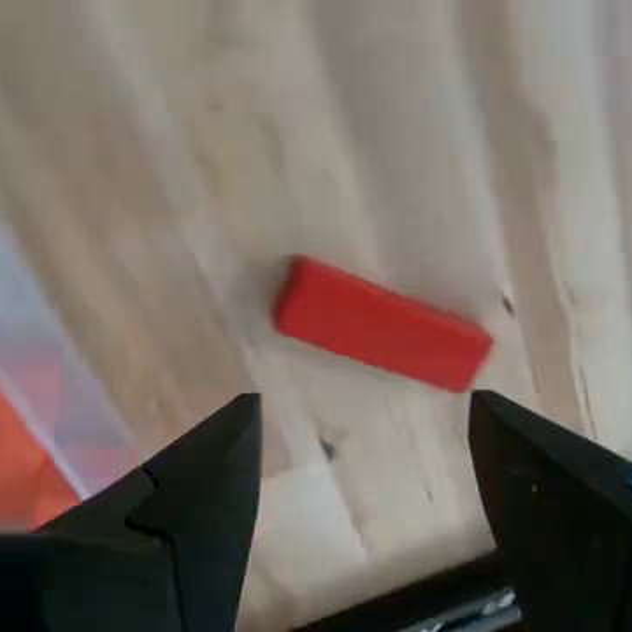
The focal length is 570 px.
### left or right for the red block
right

### With 3.9 centimeters more along my pointing direction, would I still be short of the red block? (yes/no)
Yes

